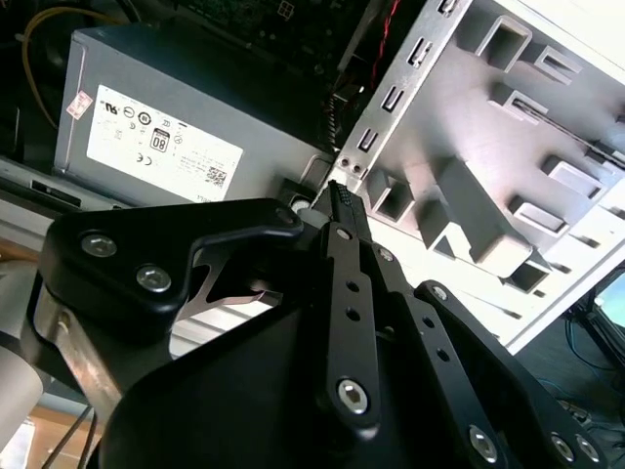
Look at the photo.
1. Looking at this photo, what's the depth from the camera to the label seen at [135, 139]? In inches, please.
8.1in
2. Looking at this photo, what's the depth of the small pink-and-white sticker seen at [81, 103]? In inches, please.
7.7in
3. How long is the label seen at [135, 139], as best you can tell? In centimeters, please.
7.7cm
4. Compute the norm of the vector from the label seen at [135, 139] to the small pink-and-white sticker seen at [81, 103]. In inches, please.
1.2in
